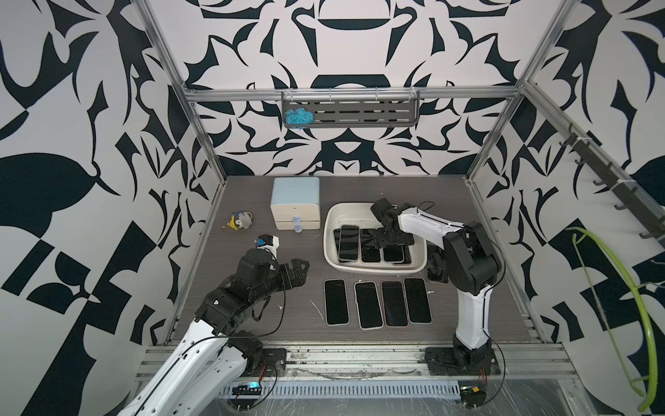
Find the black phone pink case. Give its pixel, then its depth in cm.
(335, 289), 88.5 cm
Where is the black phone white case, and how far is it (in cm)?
(392, 292), 90.4 cm
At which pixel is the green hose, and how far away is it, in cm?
(653, 393), 50.3 cm
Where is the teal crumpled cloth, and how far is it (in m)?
(300, 117), 0.922 m
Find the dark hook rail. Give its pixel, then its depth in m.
(645, 213), 0.546 m
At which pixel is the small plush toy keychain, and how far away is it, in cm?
(242, 220), 101.7 cm
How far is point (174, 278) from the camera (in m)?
0.912
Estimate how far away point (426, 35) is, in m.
0.814
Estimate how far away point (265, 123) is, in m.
1.046
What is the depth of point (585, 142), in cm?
69.9
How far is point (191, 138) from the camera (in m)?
1.040
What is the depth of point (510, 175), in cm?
100.1
